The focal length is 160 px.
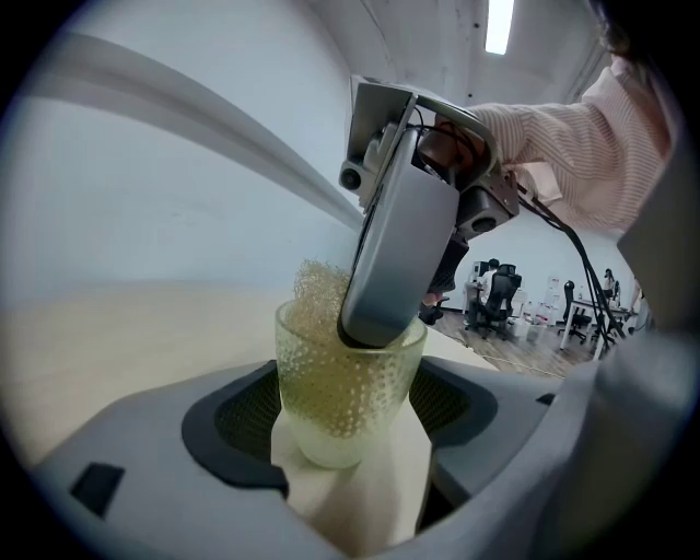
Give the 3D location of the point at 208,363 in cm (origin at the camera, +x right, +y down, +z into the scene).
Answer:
(-15.3, 9.4, 13.8)

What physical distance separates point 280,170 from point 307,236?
501 mm

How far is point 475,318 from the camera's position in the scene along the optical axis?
211.3 cm

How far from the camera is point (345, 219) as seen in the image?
1.700 m

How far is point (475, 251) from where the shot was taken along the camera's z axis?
111.04 inches

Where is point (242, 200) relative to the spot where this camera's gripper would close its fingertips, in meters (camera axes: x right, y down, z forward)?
(-0.514, -0.428, 0.566)

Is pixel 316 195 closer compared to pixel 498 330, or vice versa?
pixel 316 195

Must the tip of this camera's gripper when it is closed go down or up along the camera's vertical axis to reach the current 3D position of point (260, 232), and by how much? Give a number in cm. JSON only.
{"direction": "up", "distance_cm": 30.0}

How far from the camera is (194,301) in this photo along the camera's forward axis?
311 millimetres

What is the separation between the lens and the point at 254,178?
70.4cm

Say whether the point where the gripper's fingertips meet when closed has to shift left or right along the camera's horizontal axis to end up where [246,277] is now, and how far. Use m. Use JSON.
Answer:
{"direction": "left", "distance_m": 0.522}

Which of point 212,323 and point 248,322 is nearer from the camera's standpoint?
point 212,323

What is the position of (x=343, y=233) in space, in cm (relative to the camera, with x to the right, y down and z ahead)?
(-3.5, -48.1, 173.7)

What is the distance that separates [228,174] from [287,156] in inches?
14.06

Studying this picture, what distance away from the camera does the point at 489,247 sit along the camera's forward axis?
2708 millimetres

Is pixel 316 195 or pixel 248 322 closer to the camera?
pixel 248 322

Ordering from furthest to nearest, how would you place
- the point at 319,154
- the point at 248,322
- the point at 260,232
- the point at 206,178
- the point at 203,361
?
the point at 319,154 > the point at 260,232 > the point at 206,178 > the point at 248,322 > the point at 203,361

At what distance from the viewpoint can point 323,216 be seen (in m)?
1.339

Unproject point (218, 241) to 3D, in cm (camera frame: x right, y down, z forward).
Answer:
(-56.2, -16.2, 60.4)

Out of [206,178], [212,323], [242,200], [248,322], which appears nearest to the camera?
[212,323]

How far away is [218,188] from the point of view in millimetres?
552

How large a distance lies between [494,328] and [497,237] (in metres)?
1.940

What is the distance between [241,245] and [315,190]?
2.419ft

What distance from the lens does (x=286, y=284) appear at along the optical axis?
1.053 m

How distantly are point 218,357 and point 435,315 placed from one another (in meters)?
1.629

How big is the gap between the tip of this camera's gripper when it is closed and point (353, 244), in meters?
1.968

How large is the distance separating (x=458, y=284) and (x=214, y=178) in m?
3.736
